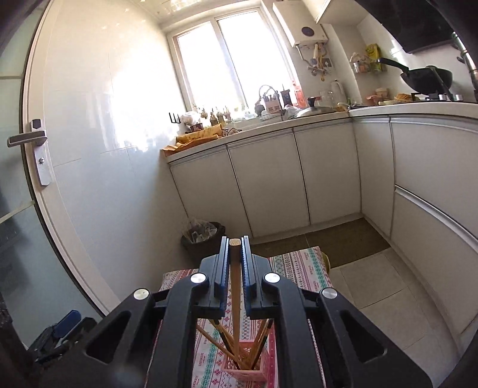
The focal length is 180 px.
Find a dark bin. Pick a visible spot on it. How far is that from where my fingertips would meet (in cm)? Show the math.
Where the fingertips would meet: at (237, 248), depth ≈ 12.9 cm
Dark bin: at (198, 251), depth ≈ 98.6 cm
Ahead = object depth − fingertip depth = 98.6 − 12.9 = 85.7 cm
Right of the fingertips ≈ -20.9 cm
Down from the fingertips ≈ 26.3 cm
Straight-line distance = √(ahead² + right² + down²) = √(85.7² + (-20.9)² + 26.3²) = 92.0 cm
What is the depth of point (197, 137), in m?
1.233
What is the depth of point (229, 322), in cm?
41.7
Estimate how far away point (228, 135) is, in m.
1.085
